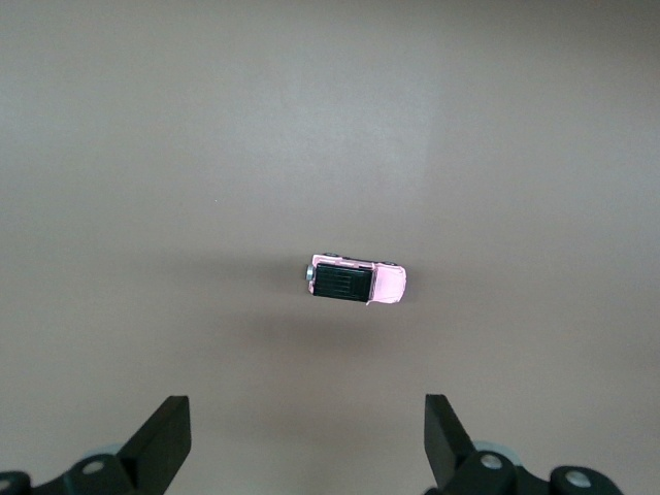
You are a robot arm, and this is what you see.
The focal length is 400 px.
With 10 cm more along my pointing direction, would I still be short of the pink jeep toy?
=> yes
Need the left-right offset of the pink jeep toy wrt the fingertips. Round it. Tell me briefly.
=> Looks like 2 cm to the right.
